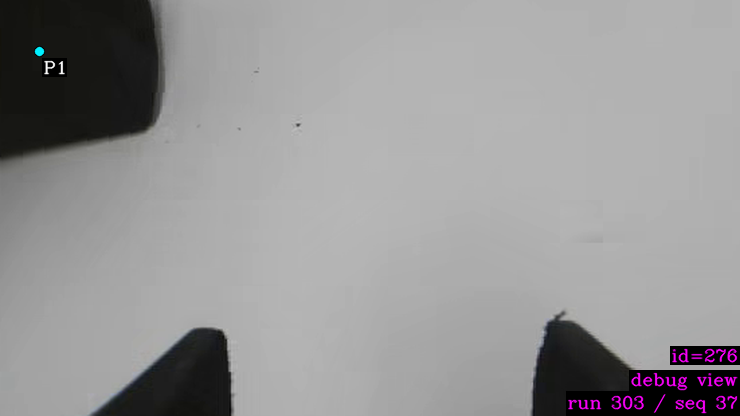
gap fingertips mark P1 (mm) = 386
